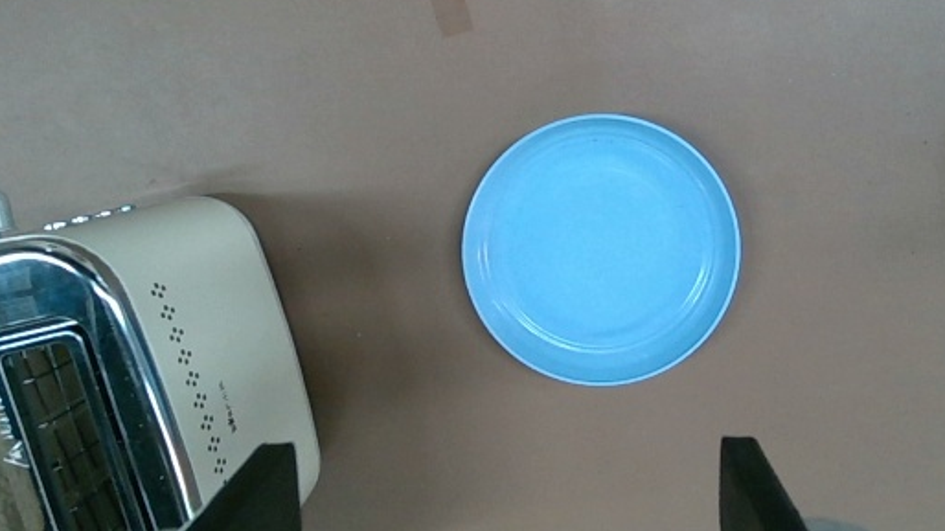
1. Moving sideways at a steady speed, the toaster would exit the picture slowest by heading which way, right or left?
right
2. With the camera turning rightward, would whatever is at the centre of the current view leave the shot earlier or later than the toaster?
later
